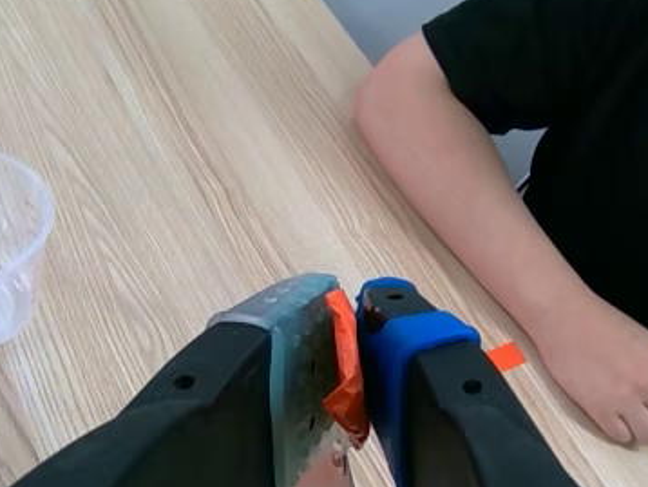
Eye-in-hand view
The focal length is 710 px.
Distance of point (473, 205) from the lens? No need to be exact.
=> Roughly 55 centimeters
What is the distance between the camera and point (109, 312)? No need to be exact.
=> Roughly 47 centimeters
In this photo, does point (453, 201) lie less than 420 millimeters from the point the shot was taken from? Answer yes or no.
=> No
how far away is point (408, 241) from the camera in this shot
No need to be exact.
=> Roughly 57 centimeters
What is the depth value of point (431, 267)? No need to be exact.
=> Roughly 56 centimeters
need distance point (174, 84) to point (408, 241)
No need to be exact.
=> Roughly 24 centimeters
